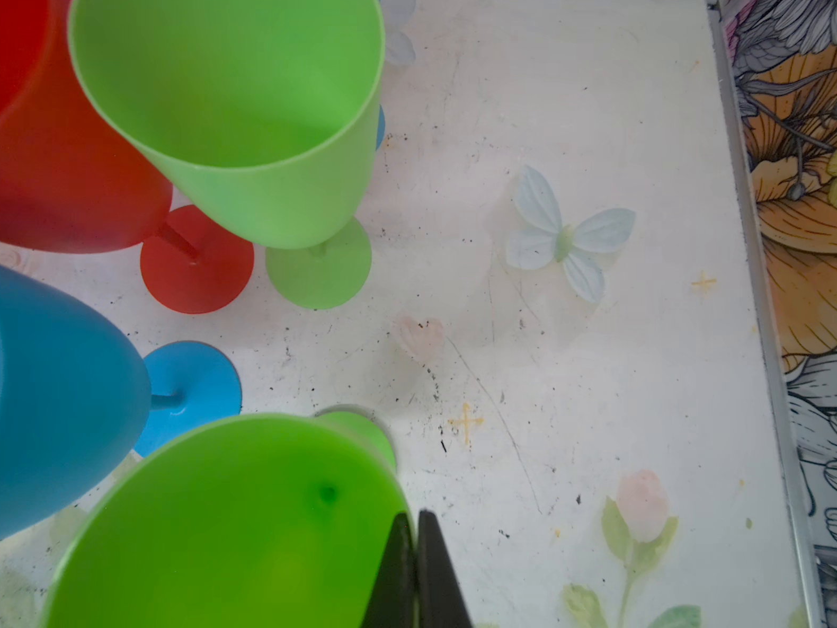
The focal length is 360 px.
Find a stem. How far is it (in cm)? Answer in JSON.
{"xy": [822, 145], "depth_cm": 32.0}
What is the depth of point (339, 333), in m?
0.256
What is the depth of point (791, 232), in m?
0.343
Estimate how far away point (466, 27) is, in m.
0.311
